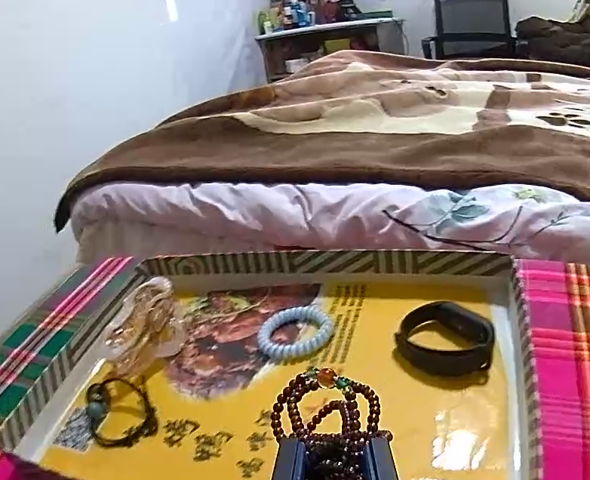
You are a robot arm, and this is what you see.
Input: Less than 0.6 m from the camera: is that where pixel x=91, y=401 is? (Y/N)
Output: Y
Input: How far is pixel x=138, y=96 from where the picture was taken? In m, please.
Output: ~1.821 m
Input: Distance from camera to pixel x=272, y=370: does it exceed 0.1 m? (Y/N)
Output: Y
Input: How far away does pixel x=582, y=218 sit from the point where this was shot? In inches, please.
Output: ~20.3 in
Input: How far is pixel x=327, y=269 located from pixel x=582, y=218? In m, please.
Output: ~0.371 m
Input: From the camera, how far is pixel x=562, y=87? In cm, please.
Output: ~129.8 cm
